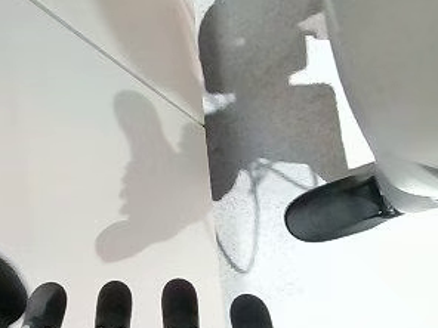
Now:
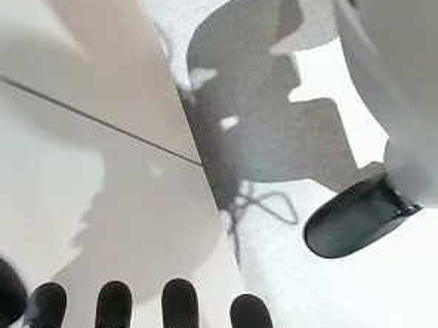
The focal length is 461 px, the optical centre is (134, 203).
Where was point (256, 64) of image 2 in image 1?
[283, 36]
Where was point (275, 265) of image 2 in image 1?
[251, 238]
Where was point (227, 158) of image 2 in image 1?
[235, 130]
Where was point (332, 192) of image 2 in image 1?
[322, 180]
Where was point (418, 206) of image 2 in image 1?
[397, 211]
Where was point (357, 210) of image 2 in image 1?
[341, 202]
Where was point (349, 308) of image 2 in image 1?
[309, 292]
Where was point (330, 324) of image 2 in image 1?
[287, 302]
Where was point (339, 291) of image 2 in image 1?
[303, 275]
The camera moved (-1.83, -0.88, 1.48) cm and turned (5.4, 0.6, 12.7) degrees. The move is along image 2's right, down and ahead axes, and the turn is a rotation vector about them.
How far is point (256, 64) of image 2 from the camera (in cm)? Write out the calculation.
In image 1: (283, 36)
Lens distortion: small
With the camera's turn undone = (283, 36) rotated by (-5.4, -0.6, -12.7) degrees = (239, 57)
Disparity in x = 239 - 256 = -17 px
Pixels from centre = 239 - 134 = 105 px
Depth = (focal length × move right - pixels from centre × move ahead) / disparity = (461 × (-1.83) - 105 × 1.48) / (-17) = (-843.63 - 155.4) / (-17) = -999.03 / (-17) = 58.8 cm
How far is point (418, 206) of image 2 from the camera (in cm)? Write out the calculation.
In image 1: (397, 211)
Lens distortion: too large to triangulate
Depth by eye ≈ 50.6 cm
